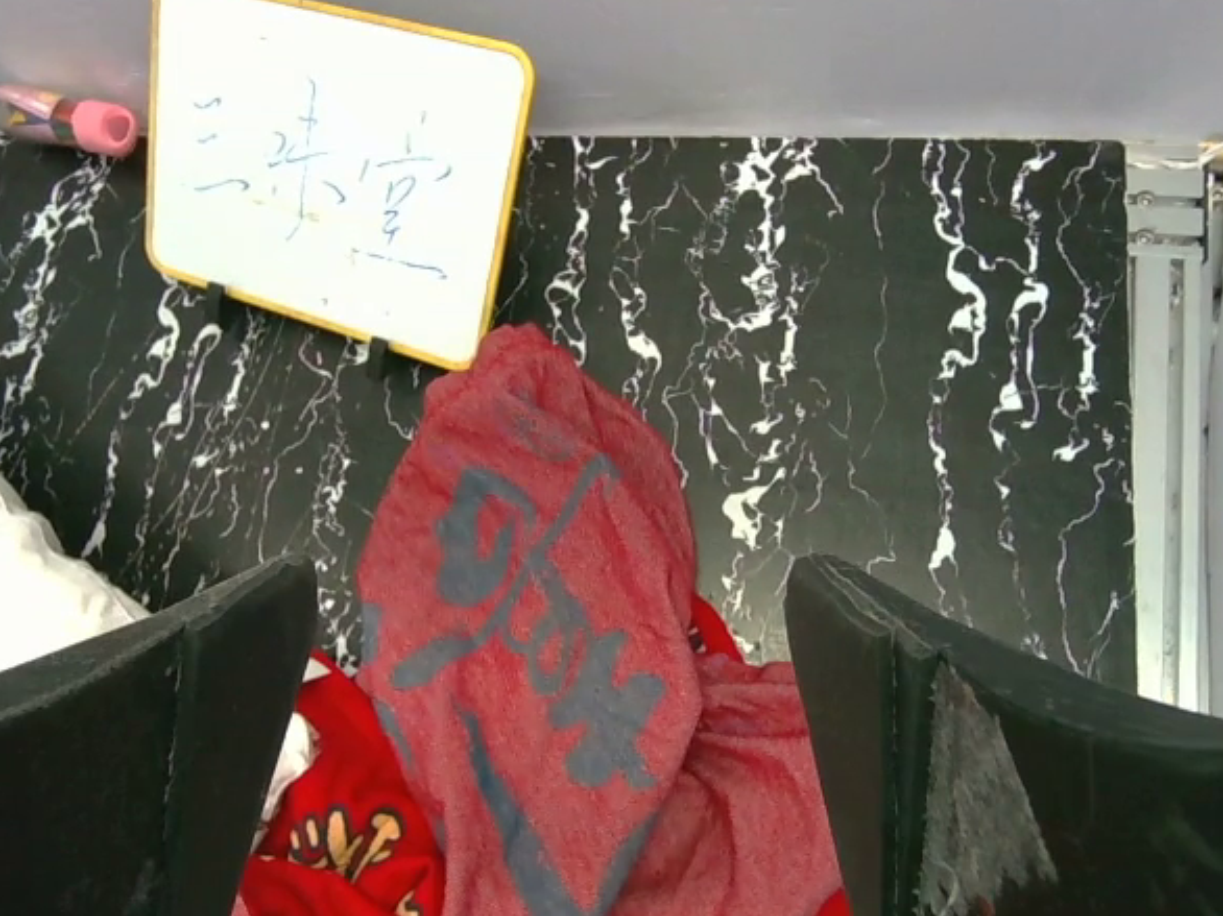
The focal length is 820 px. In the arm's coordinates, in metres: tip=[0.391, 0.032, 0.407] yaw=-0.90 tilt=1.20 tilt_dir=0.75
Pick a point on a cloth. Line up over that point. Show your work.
Cloth: pixel (616, 781)
Where the gripper would land: (686, 686)
Gap right in the image ≈ -0.041 m
Gap up in the image ≈ -0.050 m
Image right, in the arm's axes = (cos(yaw), sin(yaw)) = (cos(-0.90), sin(-0.90)) = (0.622, -0.783)
Image up, in the arm's axes = (-sin(yaw), cos(yaw)) = (0.783, 0.622)
Move = gap right × image right + gap up × image up = -0.041 × (0.622, -0.783) + (-0.050) × (0.783, 0.622) = (-0.065, 0.001) m
Goal = tip + move = (0.391, 0.032) + (-0.065, 0.001) = (0.326, 0.033) m
Length of the move = √((-0.065)² + 0.001²) = 0.065 m
Lined up to begin with (within 0.02 m)? 0.065 ≥ 0.02, so no
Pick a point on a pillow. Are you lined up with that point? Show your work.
Pillow: pixel (13, 599)
Where the gripper would land: (686, 686)
Gap right in the image ≈ -0.362 m
Gap up in the image ≈ 0.046 m
Image right, in the arm's axes = (cos(yaw), sin(yaw)) = (cos(-0.90), sin(-0.90)) = (0.622, -0.783)
Image up, in the arm's axes = (-sin(yaw), cos(yaw)) = (0.783, 0.622)
Move = gap right × image right + gap up × image up = -0.362 × (0.622, -0.783) + 0.046 × (0.783, 0.622) = (-0.189, 0.312) m
Goal = tip + move = (0.391, 0.032) + (-0.189, 0.312) = (0.202, 0.344) m
Length of the move = √((-0.189)² + 0.312²) = 0.365 m
Lined up (within 0.02 m)? 0.365 ≥ 0.02, so no
